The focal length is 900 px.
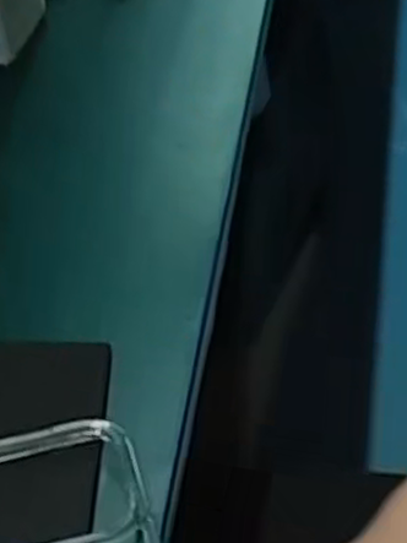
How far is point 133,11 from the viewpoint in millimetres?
500

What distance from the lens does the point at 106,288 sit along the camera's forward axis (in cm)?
42.1

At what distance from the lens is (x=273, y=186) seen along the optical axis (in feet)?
2.776

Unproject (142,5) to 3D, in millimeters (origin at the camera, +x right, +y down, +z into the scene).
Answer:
(-33, -139, 502)

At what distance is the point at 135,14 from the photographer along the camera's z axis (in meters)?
0.498

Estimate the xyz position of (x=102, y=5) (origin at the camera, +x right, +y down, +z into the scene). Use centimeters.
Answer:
(-5.4, -13.9, 50.2)

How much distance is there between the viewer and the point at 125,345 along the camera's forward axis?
0.394 m

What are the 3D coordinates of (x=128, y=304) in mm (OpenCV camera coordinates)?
(-35, 15, 415)

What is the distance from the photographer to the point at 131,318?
1.341 ft

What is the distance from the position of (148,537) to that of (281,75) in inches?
21.85

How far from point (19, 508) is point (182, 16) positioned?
0.295m

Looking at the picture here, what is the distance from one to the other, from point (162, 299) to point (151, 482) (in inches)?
4.80

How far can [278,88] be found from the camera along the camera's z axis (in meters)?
0.795

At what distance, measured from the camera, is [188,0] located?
0.505m

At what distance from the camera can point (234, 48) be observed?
0.487 metres

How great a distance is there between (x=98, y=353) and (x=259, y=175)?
50.4 cm

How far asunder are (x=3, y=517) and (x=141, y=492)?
0.048 metres

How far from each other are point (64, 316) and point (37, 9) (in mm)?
163
